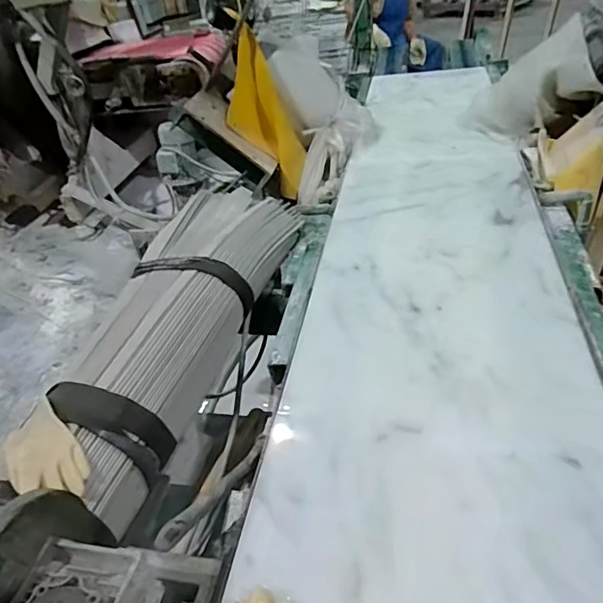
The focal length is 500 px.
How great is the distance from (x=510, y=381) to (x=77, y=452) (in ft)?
2.251

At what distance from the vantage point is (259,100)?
140.0 centimetres

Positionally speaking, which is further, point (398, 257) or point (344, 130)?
point (344, 130)

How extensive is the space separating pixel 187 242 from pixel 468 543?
893 millimetres

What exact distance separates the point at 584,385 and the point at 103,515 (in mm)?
741

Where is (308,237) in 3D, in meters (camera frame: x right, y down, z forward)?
(0.018, -0.163, 1.258)

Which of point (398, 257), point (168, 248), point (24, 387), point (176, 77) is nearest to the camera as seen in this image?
point (398, 257)

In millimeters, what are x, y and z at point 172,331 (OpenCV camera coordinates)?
(-261, 60, 1001)

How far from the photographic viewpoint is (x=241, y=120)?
4.613 ft

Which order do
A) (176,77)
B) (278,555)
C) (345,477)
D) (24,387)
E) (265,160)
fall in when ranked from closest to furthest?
(278,555) < (345,477) < (265,160) < (24,387) < (176,77)

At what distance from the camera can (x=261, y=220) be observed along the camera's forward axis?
4.120 feet

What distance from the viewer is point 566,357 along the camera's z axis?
729 millimetres

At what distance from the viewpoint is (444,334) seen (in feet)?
2.683

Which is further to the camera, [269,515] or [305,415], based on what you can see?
[305,415]

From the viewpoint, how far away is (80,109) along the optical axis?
2.531 m

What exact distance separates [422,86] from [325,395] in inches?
60.10

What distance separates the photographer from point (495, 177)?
4.030 feet

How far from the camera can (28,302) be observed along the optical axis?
90.94 inches

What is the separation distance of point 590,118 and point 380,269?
74.7 centimetres

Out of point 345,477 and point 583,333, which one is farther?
point 583,333

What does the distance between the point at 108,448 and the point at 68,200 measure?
2.185 meters

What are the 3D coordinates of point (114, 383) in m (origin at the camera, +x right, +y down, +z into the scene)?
(-0.345, 0.152, 0.918)

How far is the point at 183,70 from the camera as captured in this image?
2531mm
